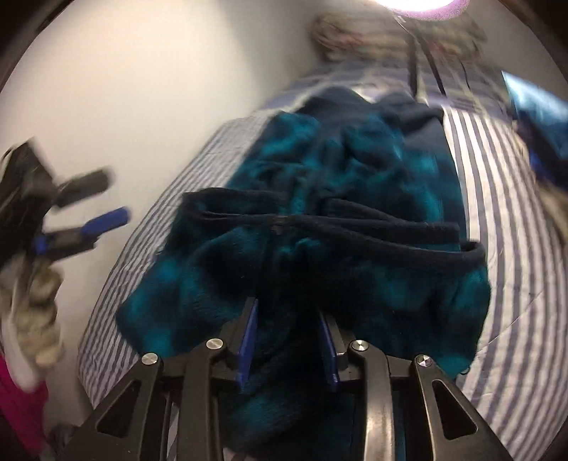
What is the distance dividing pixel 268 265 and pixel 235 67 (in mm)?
671

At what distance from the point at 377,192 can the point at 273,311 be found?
0.392 ft

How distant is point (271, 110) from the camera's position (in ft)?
1.525

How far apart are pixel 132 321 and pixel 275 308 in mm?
127

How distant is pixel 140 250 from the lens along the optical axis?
362mm

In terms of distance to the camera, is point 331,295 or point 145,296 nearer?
point 331,295

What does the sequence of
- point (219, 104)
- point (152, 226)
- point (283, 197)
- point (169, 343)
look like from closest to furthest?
point (169, 343) → point (283, 197) → point (152, 226) → point (219, 104)

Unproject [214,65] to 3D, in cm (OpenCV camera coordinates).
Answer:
(-19.9, -51.2, 43.7)

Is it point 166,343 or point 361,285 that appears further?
point 166,343

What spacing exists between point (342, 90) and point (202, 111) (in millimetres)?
373

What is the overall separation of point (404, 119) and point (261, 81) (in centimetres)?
56.0

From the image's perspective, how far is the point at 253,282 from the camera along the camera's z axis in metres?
0.124

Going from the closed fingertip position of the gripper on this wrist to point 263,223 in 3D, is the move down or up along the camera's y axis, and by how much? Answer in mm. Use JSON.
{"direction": "up", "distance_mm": 50}

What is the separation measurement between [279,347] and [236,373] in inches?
1.82

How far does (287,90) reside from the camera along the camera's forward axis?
59.7 centimetres

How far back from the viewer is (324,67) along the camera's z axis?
2.255 ft

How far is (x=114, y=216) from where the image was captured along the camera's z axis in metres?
0.176

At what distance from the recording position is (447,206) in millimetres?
144

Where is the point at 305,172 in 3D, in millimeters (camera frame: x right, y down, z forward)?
(19, -68, 194)

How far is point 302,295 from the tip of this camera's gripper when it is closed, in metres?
0.019

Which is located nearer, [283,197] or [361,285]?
[361,285]

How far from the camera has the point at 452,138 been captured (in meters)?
0.211

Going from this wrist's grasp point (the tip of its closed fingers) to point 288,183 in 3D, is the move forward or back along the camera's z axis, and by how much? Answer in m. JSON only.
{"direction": "forward", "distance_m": 0.061}

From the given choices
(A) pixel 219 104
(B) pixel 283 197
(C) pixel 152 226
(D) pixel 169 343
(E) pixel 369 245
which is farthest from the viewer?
(A) pixel 219 104

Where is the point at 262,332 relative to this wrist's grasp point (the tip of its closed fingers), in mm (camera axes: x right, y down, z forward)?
(-13, 10, -18)

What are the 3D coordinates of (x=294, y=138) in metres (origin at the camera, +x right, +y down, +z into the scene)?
(0.014, -0.145, 0.269)

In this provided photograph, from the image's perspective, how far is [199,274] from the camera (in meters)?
0.136
